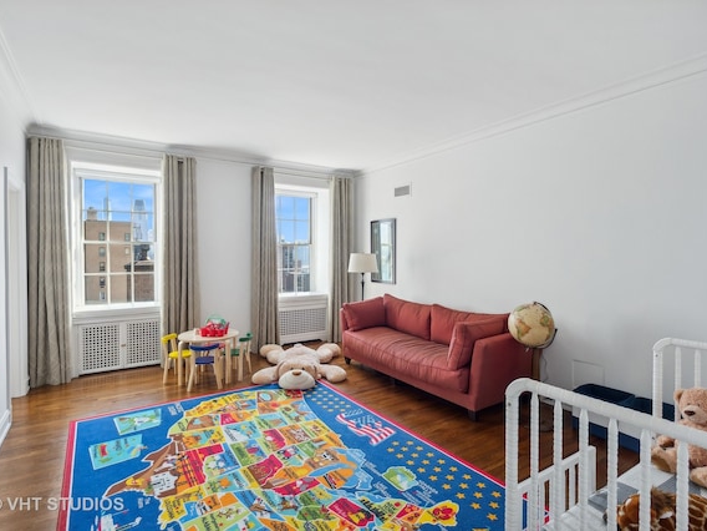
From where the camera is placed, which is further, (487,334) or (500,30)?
(487,334)

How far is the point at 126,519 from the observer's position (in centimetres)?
201

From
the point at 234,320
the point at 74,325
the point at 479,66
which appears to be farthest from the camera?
the point at 234,320

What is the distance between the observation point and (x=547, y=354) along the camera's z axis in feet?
11.9

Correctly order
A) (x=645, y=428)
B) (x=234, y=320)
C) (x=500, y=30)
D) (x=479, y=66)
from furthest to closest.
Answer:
(x=234, y=320) → (x=479, y=66) → (x=500, y=30) → (x=645, y=428)

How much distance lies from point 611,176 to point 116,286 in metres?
5.20

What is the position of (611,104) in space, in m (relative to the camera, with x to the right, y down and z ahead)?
(2.01, -1.25, 3.11)

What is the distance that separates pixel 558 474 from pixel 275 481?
1.63 m

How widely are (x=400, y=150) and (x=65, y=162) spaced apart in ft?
12.1

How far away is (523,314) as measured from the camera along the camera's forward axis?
10.5ft

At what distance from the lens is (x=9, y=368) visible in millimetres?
3034

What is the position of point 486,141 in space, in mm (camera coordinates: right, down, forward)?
(1367, -1278, 4102)

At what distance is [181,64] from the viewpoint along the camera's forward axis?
2.65m

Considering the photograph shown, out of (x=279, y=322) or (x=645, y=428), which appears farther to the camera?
(x=279, y=322)

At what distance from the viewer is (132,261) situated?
4761 millimetres

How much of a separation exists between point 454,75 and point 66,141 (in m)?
3.93

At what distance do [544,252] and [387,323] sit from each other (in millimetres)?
2101

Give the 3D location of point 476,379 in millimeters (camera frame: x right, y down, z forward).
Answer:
(983, 915, 3187)

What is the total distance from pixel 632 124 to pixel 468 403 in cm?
248

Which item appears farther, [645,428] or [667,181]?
[667,181]

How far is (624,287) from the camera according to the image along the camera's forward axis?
307 centimetres

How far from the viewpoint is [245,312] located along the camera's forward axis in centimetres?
530

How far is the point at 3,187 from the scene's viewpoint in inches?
117
